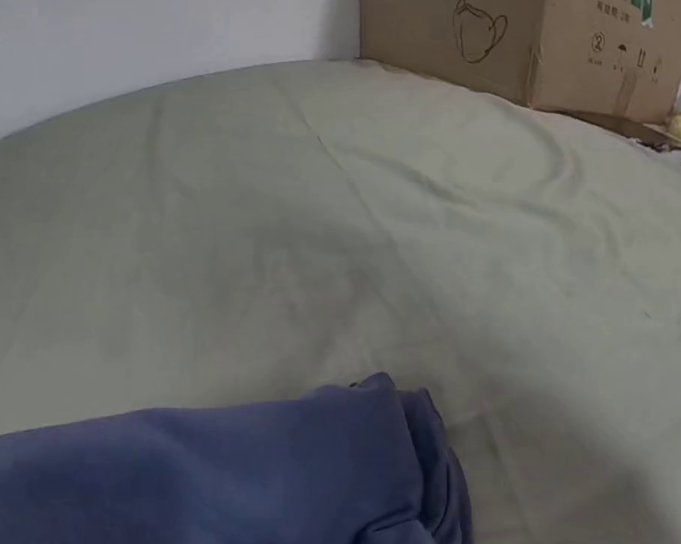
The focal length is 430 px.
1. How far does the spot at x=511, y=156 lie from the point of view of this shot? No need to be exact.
Approximately 16 inches.
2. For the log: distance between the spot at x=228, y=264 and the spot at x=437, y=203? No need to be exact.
approx 6 inches
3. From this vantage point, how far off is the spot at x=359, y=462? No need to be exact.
It's 5 inches away.
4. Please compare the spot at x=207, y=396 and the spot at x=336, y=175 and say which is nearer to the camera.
It's the spot at x=207, y=396.
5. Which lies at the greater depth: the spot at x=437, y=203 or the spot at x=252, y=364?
The spot at x=437, y=203 is the more distant one.
